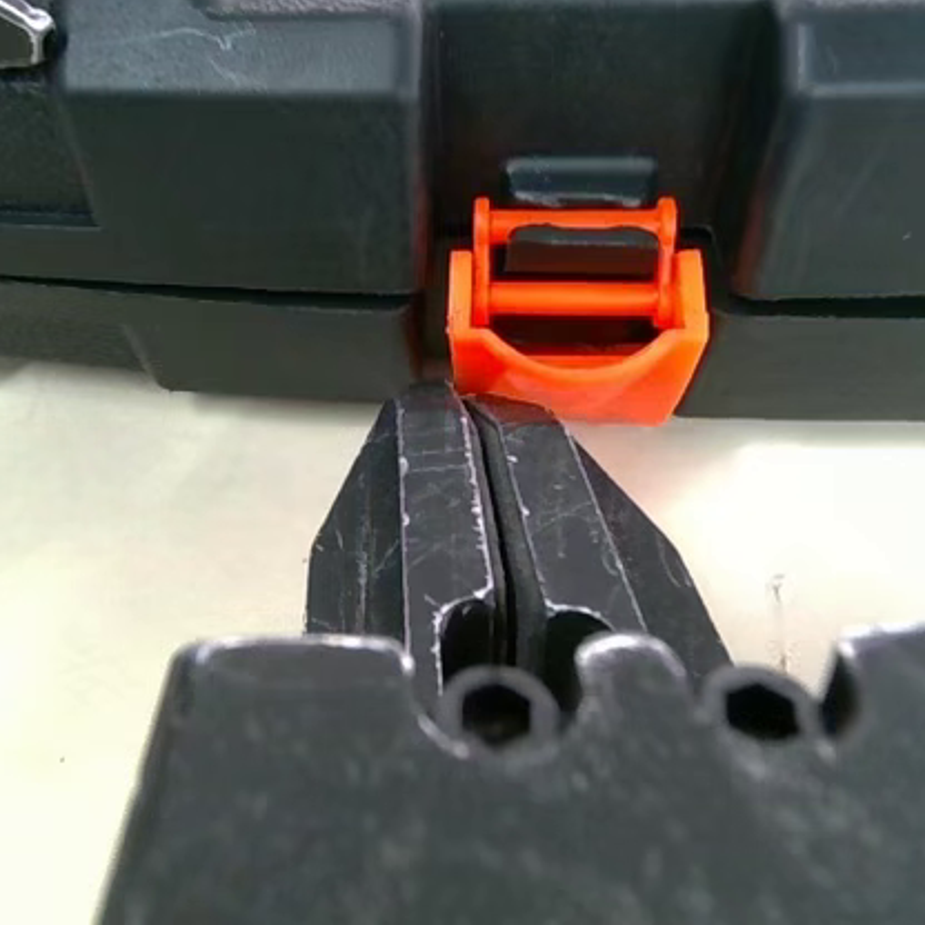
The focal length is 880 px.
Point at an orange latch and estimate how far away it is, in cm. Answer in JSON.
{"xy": [634, 379], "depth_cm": 9.9}
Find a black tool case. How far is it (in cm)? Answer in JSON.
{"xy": [174, 118], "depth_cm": 9.1}
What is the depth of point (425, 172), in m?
0.094
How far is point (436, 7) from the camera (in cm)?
9.1
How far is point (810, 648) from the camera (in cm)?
10.7
